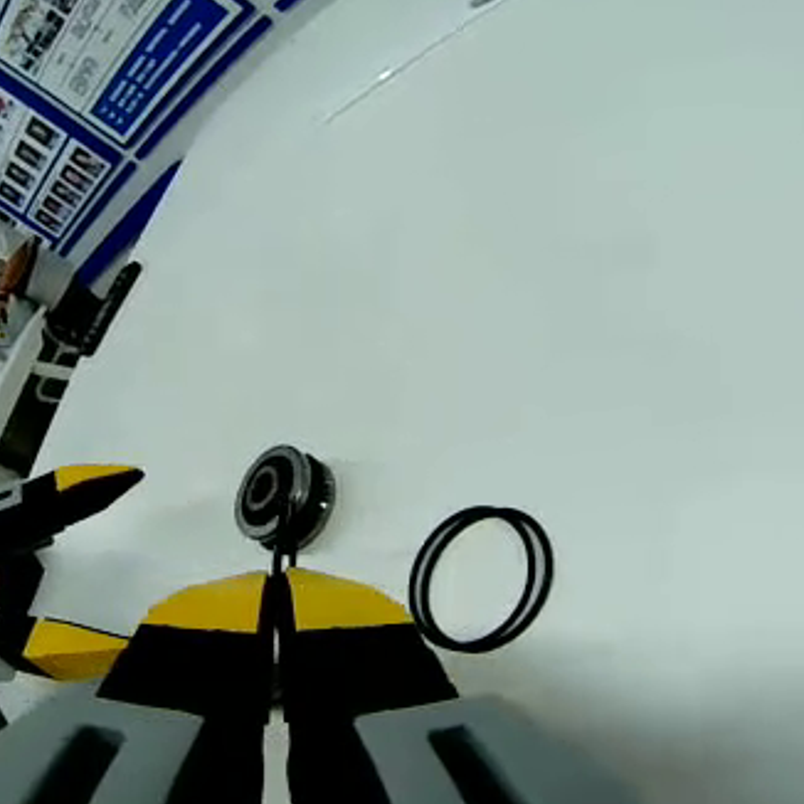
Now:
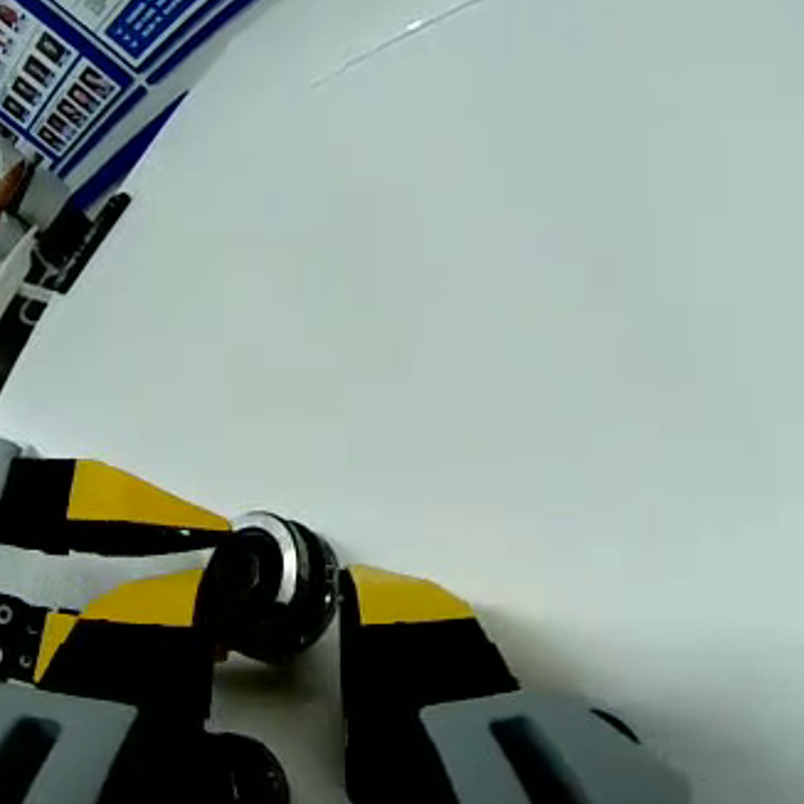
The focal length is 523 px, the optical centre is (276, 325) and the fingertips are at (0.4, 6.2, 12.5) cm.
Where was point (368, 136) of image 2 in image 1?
[340, 186]
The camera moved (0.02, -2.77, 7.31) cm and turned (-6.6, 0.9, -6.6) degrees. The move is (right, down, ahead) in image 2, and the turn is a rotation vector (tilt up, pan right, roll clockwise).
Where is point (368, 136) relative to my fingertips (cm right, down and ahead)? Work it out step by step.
Match in image 1: (340, 186)
Lens distortion: too large to triangulate
Depth: about 27.8 cm
Right of the camera: about 5.2 cm
Down from the camera: about -10.7 cm
From the fingertips = (right, down, depth) - fingertips = (5.2, -10.7, 27.8) - (0.4, 6.2, 12.5) = (4.8, -16.9, 15.3) cm
Between the fingers? no
